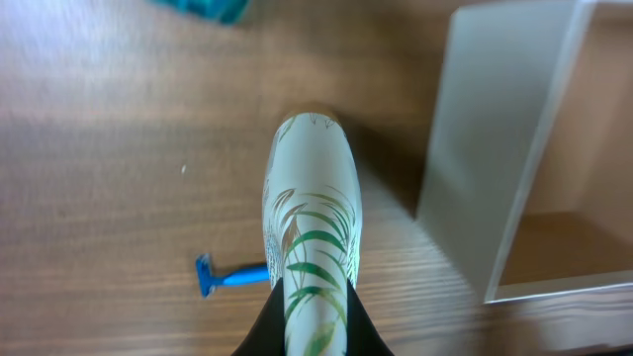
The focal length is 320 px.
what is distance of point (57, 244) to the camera 0.256 m.
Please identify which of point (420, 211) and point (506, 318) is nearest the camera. Point (420, 211).
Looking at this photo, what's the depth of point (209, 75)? 0.224 m.
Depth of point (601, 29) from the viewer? 0.261 m.
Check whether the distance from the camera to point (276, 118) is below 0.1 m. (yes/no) No.
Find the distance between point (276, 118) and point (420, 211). 0.159 m.
